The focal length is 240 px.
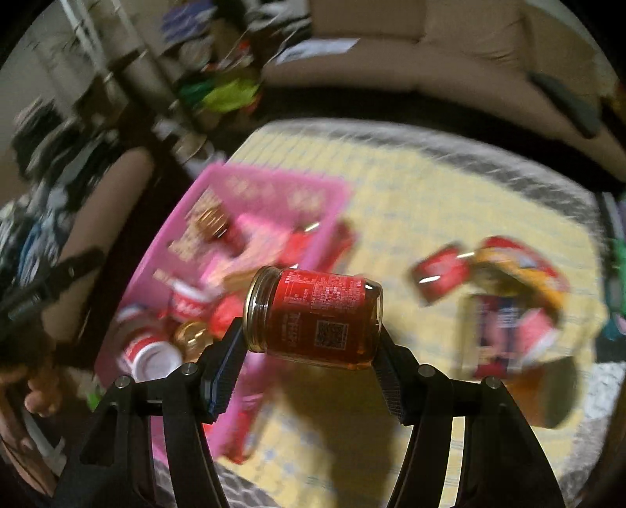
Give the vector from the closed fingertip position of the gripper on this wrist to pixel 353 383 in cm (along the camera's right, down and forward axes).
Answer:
(4.5, 9.1, 9.5)

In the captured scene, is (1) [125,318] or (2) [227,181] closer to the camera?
(1) [125,318]

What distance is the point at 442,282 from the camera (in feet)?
0.720

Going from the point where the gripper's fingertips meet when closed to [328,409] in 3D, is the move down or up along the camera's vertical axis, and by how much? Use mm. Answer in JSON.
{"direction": "down", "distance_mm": 119}

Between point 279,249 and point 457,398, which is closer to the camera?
point 457,398

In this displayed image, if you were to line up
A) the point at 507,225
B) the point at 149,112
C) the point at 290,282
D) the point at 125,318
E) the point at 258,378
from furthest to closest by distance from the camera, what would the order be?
the point at 149,112, the point at 507,225, the point at 125,318, the point at 258,378, the point at 290,282

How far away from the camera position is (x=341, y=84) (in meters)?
0.719

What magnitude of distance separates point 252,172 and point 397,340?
26.0cm

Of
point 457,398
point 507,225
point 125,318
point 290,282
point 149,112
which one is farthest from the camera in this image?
point 149,112

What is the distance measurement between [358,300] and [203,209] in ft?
0.852

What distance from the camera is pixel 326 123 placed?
0.446 metres

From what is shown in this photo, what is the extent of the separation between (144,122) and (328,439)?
0.924 meters

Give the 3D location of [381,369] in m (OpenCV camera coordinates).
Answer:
(0.030, 0.045, 0.088)

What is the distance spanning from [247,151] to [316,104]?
0.611 meters

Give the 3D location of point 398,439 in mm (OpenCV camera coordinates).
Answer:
(93, 185, 184)

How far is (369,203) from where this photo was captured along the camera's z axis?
322 mm

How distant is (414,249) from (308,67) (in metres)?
0.861

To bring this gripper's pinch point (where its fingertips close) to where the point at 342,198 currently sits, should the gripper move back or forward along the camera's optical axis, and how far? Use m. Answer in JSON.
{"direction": "forward", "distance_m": 0.092}

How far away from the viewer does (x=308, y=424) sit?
0.211 metres

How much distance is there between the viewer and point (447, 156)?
33.8 cm

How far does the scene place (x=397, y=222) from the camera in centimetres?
29.8

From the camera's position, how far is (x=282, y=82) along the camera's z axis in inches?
31.53

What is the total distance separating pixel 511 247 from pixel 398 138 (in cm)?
28.5

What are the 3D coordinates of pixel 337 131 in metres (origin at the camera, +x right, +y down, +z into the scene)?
(0.056, -0.252, 0.422)

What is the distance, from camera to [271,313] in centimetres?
9.9

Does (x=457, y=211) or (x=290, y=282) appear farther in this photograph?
(x=457, y=211)

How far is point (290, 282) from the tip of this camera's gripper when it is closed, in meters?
0.037
